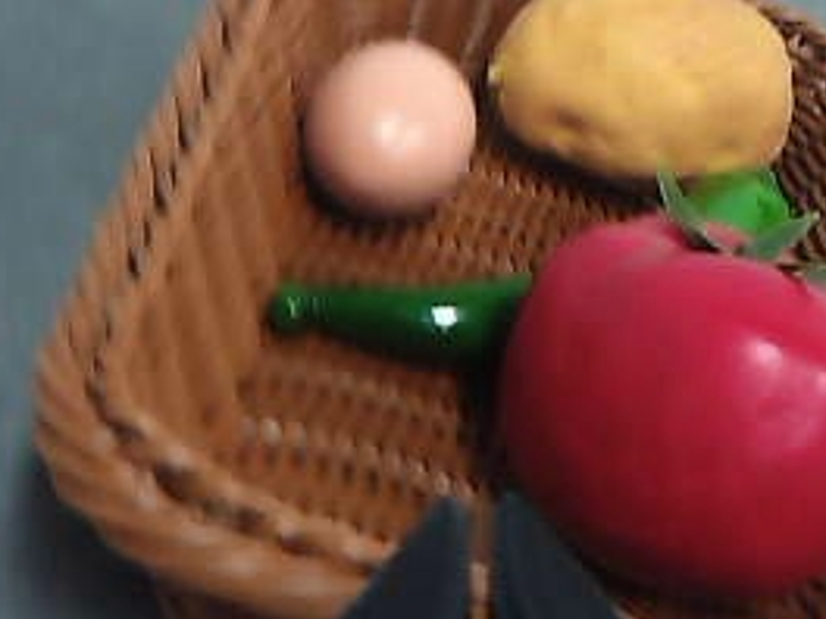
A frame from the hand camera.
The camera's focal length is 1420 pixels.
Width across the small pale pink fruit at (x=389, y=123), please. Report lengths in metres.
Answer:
About 0.044 m.
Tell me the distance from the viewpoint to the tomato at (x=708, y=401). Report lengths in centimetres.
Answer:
24.9 cm.
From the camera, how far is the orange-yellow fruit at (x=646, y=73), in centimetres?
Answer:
Estimated at 38.4 cm.
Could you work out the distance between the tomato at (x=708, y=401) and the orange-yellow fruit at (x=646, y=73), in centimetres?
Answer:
Around 15.2 cm.
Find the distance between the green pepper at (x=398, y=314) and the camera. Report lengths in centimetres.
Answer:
Roughly 31.1 cm.
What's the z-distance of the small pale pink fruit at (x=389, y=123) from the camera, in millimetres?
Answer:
Close to 341 mm.
